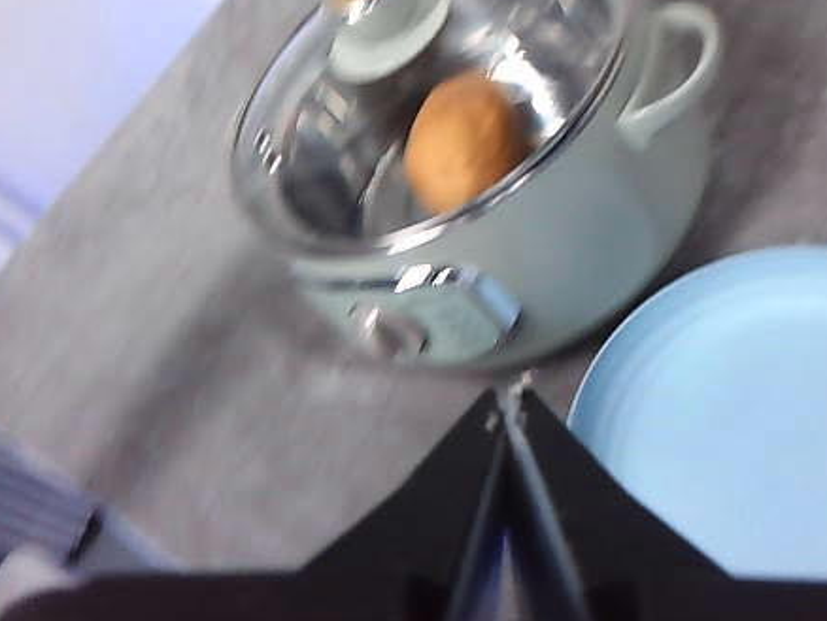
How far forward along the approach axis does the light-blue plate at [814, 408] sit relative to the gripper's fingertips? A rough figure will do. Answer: Roughly 22cm.
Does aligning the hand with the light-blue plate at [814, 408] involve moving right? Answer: Yes.
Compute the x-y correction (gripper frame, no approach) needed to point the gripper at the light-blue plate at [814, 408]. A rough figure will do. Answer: Right: 14cm and down: 14cm.
